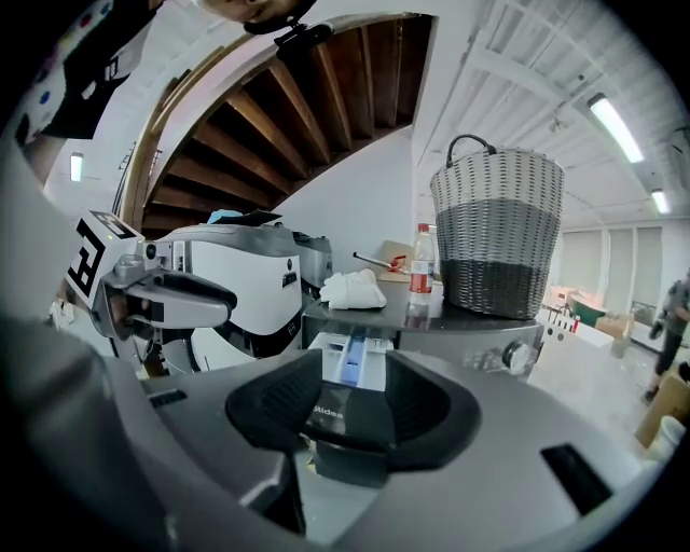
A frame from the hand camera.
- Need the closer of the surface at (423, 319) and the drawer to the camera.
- The drawer is closer.
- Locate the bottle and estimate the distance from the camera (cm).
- (421, 264), 41.5 cm
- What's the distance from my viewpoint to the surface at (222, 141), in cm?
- Looks like 72.6 cm.
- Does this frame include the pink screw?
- No
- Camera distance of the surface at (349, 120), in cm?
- Around 120.6 cm.
